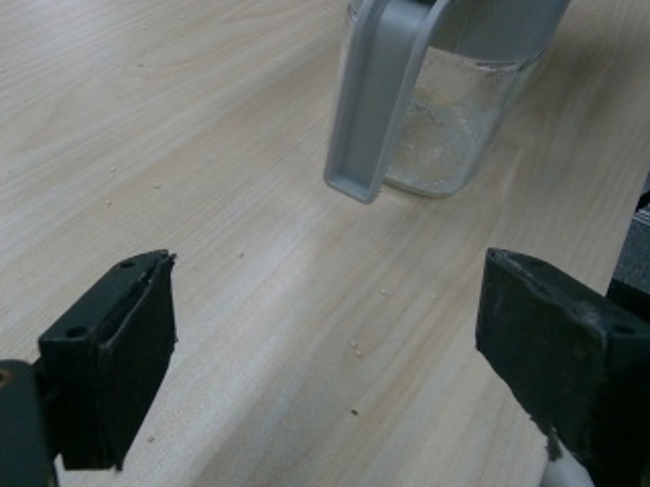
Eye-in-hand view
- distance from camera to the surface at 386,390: 14.7 centimetres
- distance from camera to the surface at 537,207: 21.1 centimetres
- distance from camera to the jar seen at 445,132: 17.9 centimetres
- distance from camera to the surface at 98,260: 16.2 centimetres
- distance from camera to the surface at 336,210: 19.4 centimetres
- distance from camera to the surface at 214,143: 21.1 centimetres
